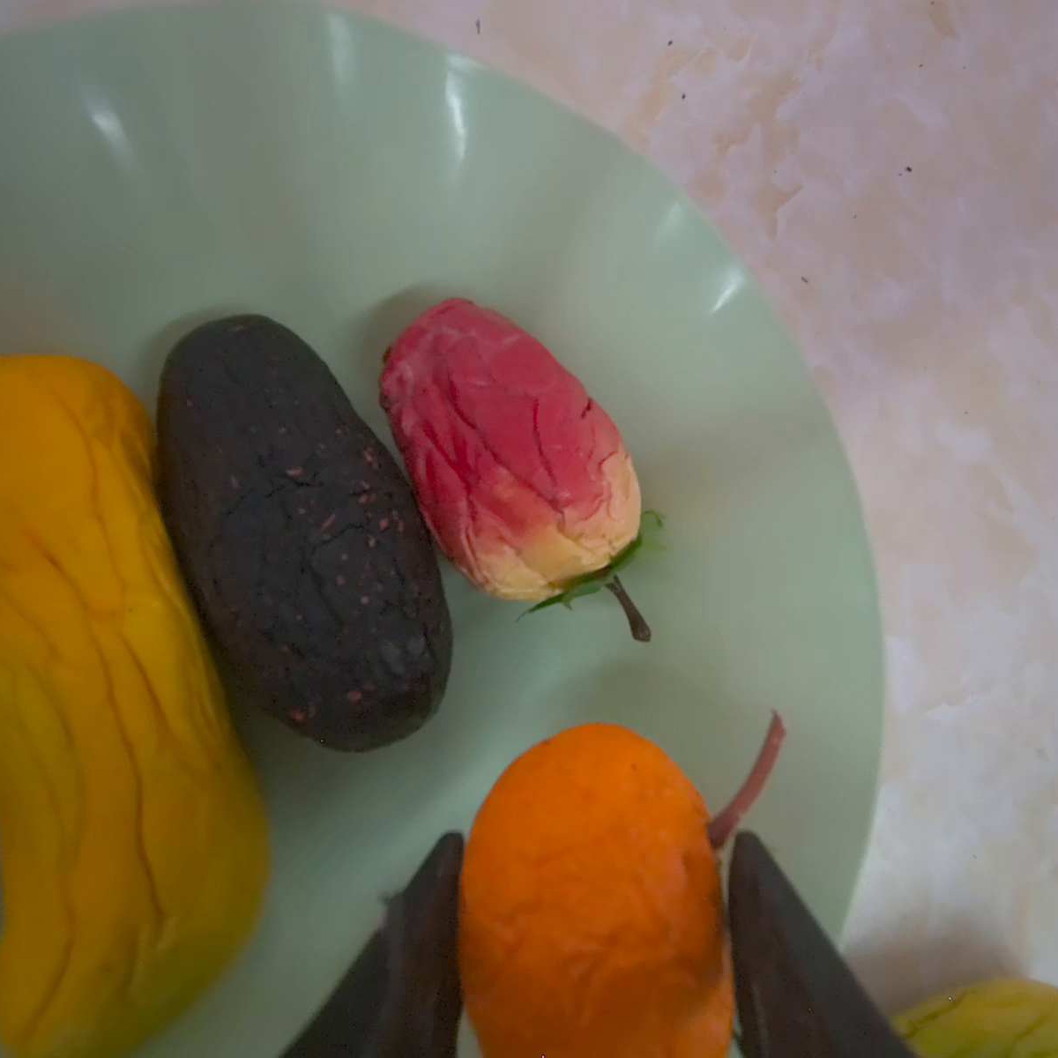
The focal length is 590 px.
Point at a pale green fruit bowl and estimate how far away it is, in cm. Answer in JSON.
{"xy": [79, 185], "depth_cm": 11.8}
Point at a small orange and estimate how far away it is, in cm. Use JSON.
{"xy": [596, 972], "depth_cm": 7.3}
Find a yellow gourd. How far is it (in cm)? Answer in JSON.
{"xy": [3, 457], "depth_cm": 10.2}
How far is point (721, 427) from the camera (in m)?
0.144
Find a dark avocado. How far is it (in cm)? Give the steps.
Pixel: (302, 545)
Edge pixels: (215, 321), (382, 745)
Apparent size = sqrt((382 - 215)**2 + (745 - 321)**2) = 456 px
Real size ~ 9.2 cm
Depth = focal length * real size / apparent size = 590 * 9.2 / 456 = 11.9 cm
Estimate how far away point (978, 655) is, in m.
0.207
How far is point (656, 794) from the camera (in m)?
0.087
